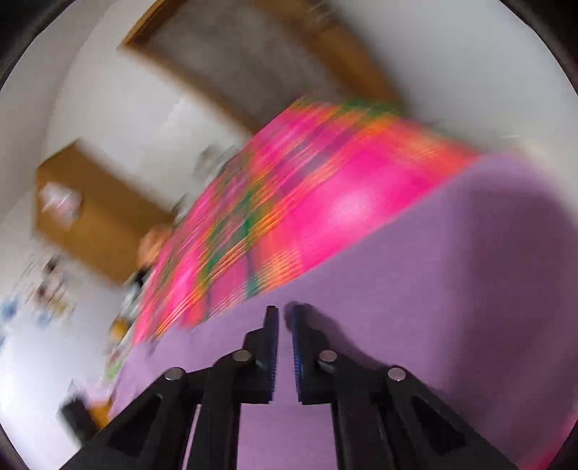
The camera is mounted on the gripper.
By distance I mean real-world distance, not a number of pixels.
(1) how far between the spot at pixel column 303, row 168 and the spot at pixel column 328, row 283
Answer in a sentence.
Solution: distance from the spot at pixel column 303, row 168 to the spot at pixel column 328, row 283 is roughly 20.0 cm
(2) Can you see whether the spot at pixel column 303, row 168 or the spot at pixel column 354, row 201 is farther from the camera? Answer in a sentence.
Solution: Between the spot at pixel column 303, row 168 and the spot at pixel column 354, row 201, the more distant from the lens is the spot at pixel column 303, row 168.
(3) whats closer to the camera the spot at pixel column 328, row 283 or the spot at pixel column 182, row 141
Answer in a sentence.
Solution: Between the spot at pixel column 328, row 283 and the spot at pixel column 182, row 141, the one closer to the camera is the spot at pixel column 328, row 283.
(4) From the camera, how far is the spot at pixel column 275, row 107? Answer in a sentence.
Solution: By my estimate, the spot at pixel column 275, row 107 is 160.6 cm from the camera.
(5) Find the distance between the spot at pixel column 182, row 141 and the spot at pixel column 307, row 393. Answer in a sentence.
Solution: The direct distance between the spot at pixel column 182, row 141 and the spot at pixel column 307, row 393 works out to 187.3 cm.
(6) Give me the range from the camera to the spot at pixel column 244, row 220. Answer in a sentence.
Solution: The spot at pixel column 244, row 220 appears at a camera distance of 35.2 cm.
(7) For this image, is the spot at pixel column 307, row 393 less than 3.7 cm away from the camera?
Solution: No.
